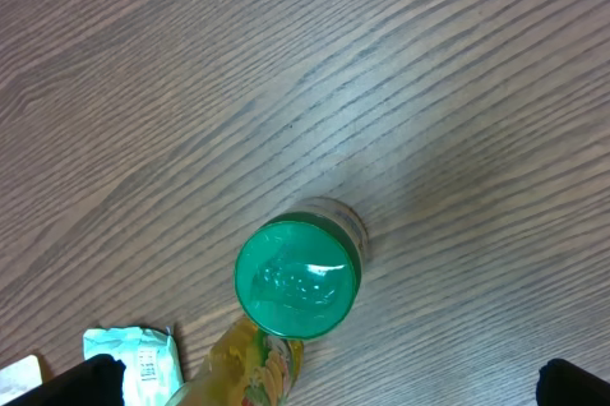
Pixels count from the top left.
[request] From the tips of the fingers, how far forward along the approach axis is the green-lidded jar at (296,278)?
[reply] 10.9 centimeters
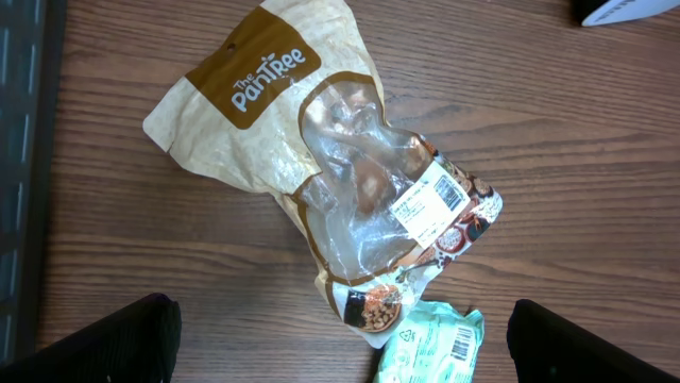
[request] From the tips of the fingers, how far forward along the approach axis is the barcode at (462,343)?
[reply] 11.4 centimeters
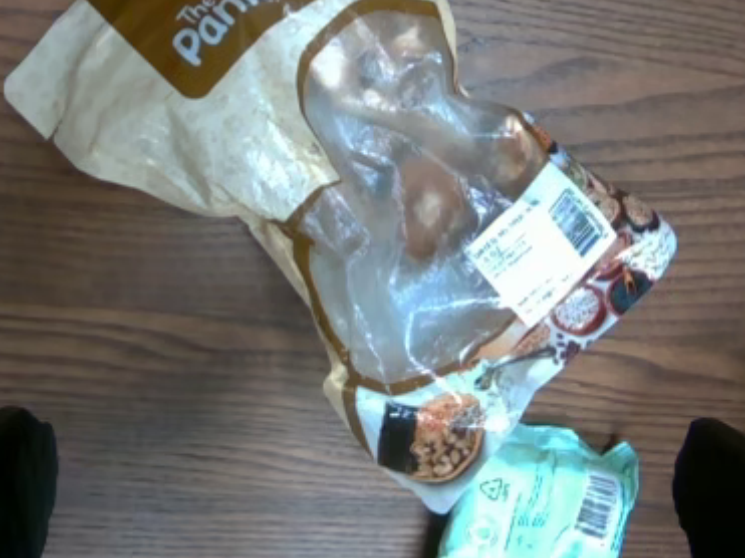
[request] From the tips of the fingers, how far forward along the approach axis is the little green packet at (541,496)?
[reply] 11.2 centimeters
